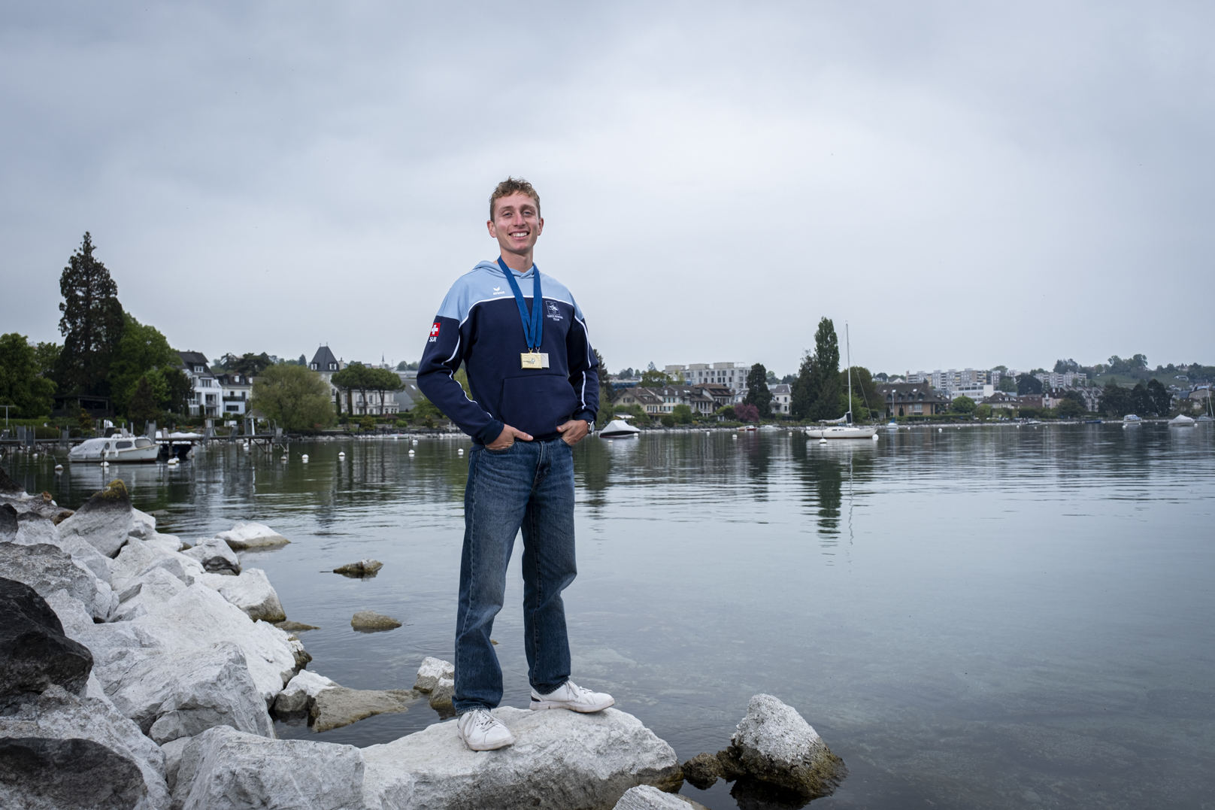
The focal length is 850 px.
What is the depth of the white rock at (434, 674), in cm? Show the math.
Edges: (435, 657), (424, 693)
Real size ≈ 28.6 cm
Size in the image = √((435 - 424)² + (693 - 657)²) = 38 px
Depth = focal length · real size / size in the image = 850 · 28.6 / 38 = 639.7 cm
